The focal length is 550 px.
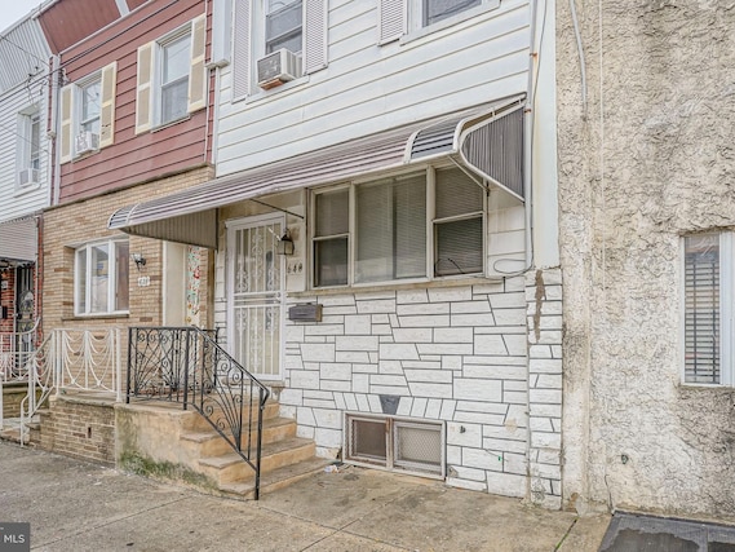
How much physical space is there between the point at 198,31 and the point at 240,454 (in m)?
5.65

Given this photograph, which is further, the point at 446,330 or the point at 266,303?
the point at 266,303

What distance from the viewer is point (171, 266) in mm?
7285

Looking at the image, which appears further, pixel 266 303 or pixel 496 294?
pixel 266 303

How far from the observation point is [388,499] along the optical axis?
15.5 feet

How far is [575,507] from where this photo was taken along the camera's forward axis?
14.1 ft

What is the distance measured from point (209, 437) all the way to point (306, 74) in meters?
4.08

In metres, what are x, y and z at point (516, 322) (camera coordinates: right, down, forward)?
(1.26, 0.39, 4.71)

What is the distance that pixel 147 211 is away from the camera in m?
5.94

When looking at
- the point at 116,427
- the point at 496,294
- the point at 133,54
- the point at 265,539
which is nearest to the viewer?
the point at 265,539

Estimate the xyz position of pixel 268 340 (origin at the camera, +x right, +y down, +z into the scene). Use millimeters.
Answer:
(-1206, 782, 6640)

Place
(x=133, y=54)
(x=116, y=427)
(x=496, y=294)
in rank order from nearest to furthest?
(x=496, y=294)
(x=116, y=427)
(x=133, y=54)

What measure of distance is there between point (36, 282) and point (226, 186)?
241 inches

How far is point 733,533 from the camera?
3.74 metres

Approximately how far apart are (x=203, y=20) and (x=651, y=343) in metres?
6.70

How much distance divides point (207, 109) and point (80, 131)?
3316 mm

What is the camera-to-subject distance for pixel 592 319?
4385 millimetres

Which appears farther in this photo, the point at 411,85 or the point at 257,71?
the point at 257,71

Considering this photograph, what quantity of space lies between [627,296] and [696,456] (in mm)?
1218

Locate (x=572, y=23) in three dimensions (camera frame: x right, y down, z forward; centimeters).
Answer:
(167, -205, 452)

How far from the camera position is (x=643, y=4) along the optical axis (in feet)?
14.1

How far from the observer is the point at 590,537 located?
384 centimetres

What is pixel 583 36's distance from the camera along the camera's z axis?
14.8 ft
